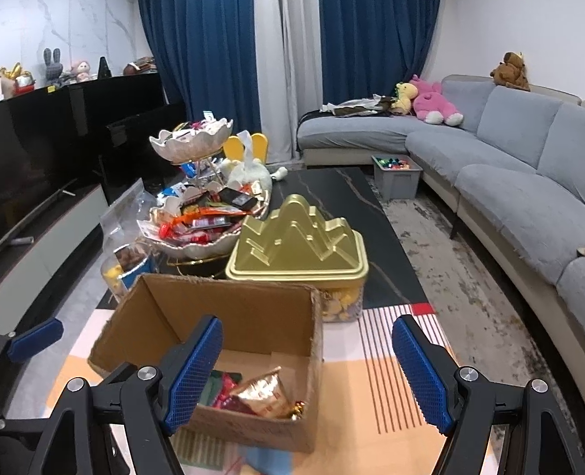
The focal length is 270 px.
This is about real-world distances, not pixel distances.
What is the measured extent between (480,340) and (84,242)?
1.96 meters

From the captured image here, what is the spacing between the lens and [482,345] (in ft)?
2.32

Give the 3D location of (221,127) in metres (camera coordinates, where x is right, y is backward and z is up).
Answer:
(-0.150, -0.530, 0.230)

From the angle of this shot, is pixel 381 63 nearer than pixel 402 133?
No

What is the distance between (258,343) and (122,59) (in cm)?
296.1

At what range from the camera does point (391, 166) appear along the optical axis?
160.2 cm

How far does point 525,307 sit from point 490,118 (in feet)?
4.38

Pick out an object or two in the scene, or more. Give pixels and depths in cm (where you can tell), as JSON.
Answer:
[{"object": "two-tier shell bowl", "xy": [201, 225], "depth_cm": 49.4}, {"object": "gold mountain-shaped tin", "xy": [298, 243], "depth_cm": 37.0}, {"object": "grey sofa", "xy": [539, 185], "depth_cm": 78.7}, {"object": "dark coffee table", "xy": [339, 203], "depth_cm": 78.0}, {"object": "open cardboard box", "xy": [232, 318], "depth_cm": 33.4}, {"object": "black TV cabinet", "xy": [27, 167]}]

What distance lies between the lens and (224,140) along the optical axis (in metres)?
0.56

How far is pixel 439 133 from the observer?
1531 mm

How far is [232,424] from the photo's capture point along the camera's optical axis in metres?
0.19

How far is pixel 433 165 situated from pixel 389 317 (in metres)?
1.16

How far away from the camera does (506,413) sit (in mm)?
52

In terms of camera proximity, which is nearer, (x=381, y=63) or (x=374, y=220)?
(x=374, y=220)

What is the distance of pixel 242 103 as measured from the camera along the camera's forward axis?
7.486 ft

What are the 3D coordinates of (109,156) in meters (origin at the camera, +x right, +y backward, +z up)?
(-1.191, -1.434, 0.527)

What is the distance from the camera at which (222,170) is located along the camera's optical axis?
88.8cm

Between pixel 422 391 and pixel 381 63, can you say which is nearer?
pixel 422 391
